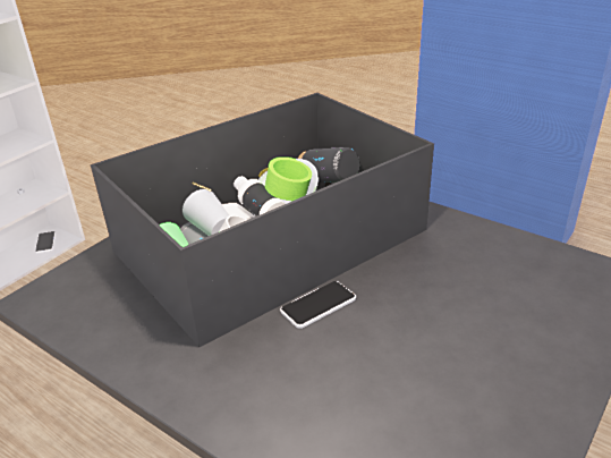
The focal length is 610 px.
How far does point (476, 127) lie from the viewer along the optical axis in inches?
96.39

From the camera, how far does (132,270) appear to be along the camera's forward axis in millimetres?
1310

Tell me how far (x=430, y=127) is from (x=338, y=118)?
3.811ft

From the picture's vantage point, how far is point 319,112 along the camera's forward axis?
1573 mm

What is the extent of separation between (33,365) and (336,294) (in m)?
1.358

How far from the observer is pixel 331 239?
1216 mm

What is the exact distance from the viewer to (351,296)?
1209 millimetres

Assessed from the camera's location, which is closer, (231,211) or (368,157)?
(231,211)

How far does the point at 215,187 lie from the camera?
58.29 inches

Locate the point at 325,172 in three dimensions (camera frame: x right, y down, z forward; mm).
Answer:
(47, -130, 1409)

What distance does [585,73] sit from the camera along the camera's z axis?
210.6 cm

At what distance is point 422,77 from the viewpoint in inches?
98.09

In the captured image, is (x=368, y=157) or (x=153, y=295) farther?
(x=368, y=157)

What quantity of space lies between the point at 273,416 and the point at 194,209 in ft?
1.573

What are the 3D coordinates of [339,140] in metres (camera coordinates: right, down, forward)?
(0.086, -0.225, 1.545)

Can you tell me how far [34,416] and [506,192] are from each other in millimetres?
1927

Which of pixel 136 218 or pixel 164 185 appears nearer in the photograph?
pixel 136 218
